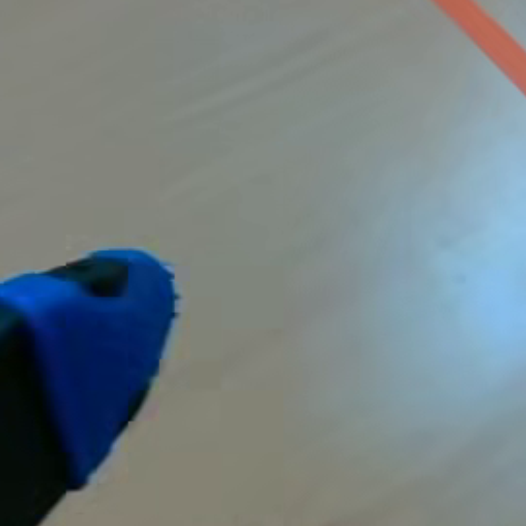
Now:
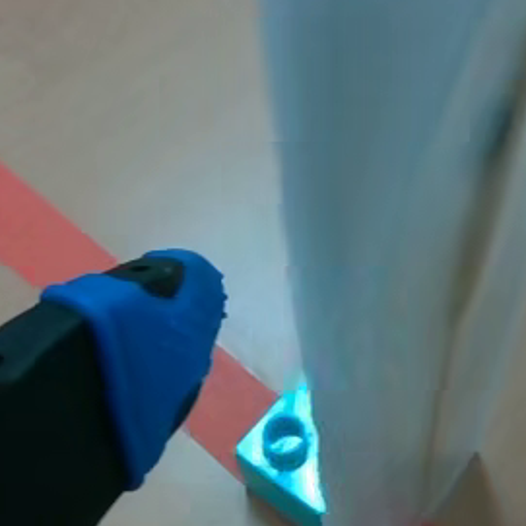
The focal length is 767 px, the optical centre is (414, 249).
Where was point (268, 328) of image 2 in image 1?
out of view
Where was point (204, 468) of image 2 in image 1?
out of view
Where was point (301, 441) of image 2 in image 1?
out of view
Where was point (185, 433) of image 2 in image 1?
out of view
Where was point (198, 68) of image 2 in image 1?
out of view
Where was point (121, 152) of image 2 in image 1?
out of view
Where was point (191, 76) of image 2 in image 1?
out of view
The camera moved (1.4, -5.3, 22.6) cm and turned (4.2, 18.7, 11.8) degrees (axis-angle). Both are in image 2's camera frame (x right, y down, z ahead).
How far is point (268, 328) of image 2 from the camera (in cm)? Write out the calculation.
Match in image 1: out of view, so can't triangulate
Depth ≈ 18.7 cm
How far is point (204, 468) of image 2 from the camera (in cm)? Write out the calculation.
Match in image 1: out of view, so can't triangulate
Depth ≈ 16.7 cm
